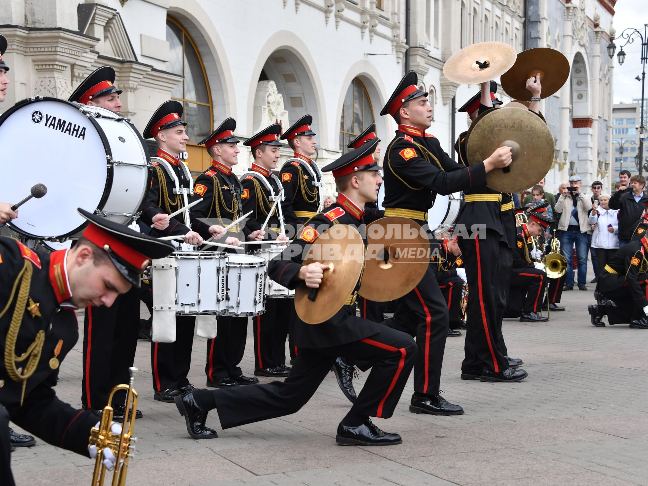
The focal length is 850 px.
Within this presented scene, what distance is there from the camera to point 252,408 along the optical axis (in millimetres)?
4864

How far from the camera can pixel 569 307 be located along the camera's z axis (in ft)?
44.1

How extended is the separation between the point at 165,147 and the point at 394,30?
19.5 metres

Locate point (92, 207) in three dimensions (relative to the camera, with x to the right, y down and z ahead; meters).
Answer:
(-1.30, -0.20, 4.79)

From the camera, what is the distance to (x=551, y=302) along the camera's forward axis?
43.8ft

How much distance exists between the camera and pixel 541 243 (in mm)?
12901

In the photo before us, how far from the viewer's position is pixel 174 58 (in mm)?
16384

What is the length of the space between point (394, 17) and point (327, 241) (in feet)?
70.2

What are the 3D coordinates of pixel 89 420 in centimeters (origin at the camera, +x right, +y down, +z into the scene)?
(-89, 67, 322)

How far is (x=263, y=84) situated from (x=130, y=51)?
5.71 meters

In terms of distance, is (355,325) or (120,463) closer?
(120,463)

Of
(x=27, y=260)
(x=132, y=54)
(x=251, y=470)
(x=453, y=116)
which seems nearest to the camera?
(x=27, y=260)

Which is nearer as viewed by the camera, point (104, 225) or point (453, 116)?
point (104, 225)

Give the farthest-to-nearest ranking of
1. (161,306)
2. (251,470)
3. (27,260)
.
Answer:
(161,306), (251,470), (27,260)

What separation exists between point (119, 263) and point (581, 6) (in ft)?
158

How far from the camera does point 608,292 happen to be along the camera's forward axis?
35.4 ft

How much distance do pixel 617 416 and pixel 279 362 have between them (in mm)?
2994

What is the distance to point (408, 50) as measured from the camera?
25737mm

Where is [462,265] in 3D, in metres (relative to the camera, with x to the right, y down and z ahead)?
(1.79, 0.29, 10.95)

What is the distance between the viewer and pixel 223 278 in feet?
19.4

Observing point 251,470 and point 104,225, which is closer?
point 104,225

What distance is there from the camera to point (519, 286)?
11.5 metres

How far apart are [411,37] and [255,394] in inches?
887
